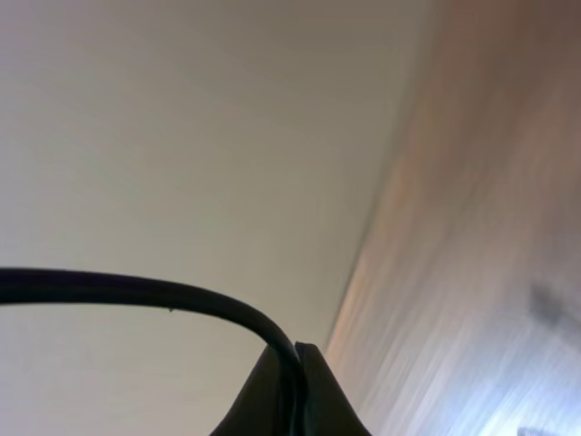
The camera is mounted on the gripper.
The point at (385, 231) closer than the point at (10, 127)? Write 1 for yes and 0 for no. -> 0
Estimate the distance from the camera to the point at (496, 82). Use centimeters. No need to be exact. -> The depth of the point at (496, 82) is 36cm.
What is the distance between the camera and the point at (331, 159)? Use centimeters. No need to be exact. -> The camera sees the point at (331, 159) at a depth of 44cm.
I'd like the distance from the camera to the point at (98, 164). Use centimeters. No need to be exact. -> The z-distance from the camera to the point at (98, 164) is 32cm.
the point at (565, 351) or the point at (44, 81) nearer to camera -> Comparing the point at (565, 351) with the point at (44, 81), the nearer to the camera is the point at (44, 81).
